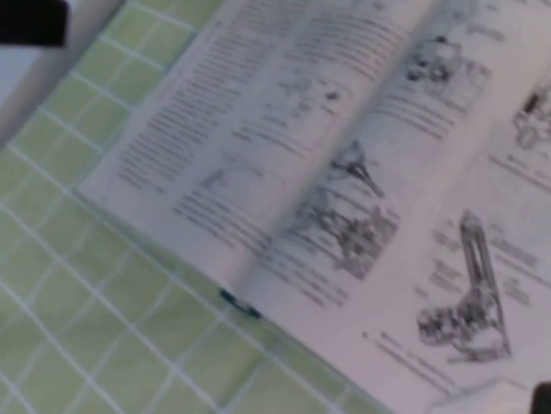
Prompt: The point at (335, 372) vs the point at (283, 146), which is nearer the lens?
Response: point at (335, 372)

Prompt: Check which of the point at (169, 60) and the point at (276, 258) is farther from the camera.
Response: point at (169, 60)

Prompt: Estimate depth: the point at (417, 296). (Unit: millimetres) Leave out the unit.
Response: 351

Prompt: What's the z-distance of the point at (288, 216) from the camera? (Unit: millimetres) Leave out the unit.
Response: 406

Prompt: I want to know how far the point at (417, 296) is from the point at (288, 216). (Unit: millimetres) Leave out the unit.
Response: 91

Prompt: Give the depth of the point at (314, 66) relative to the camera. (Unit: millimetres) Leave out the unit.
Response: 447

